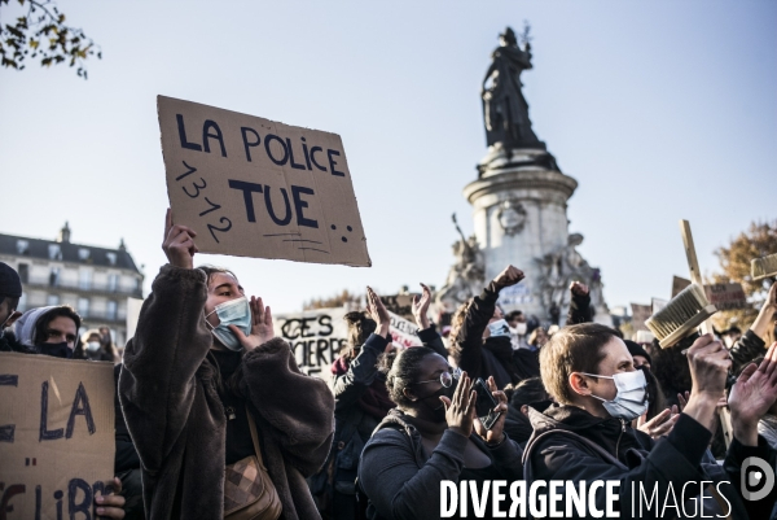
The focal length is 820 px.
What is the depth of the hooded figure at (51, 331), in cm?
437.5
